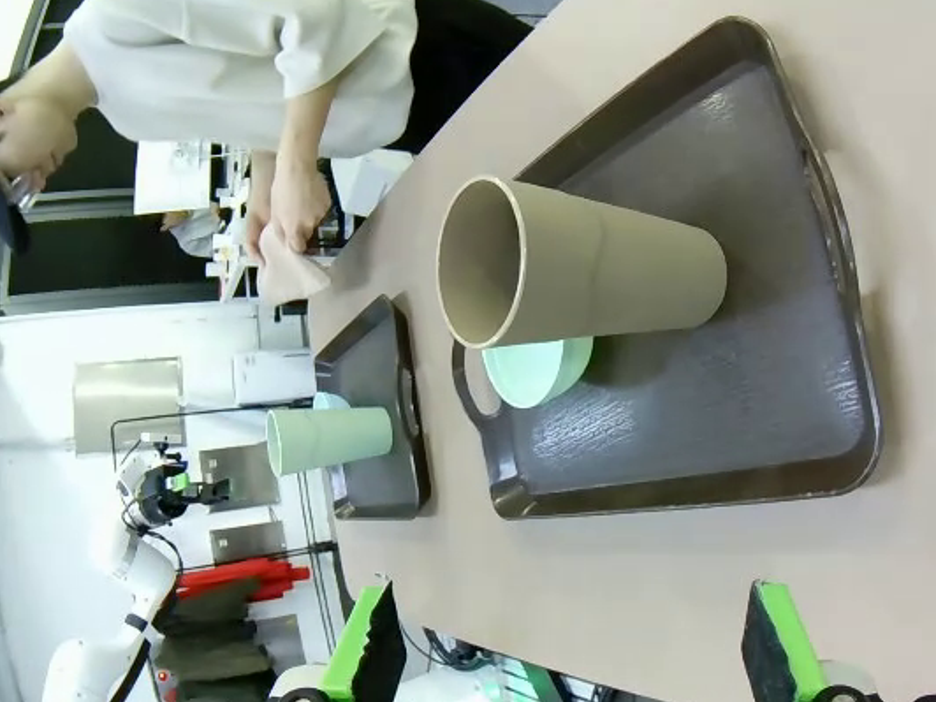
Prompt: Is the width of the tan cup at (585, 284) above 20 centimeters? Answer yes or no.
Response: no

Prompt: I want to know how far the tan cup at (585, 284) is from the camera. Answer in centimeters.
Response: 30.0

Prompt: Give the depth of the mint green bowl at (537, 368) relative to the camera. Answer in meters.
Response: 0.462

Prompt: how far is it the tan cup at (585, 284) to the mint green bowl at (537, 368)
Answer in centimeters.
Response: 16.7

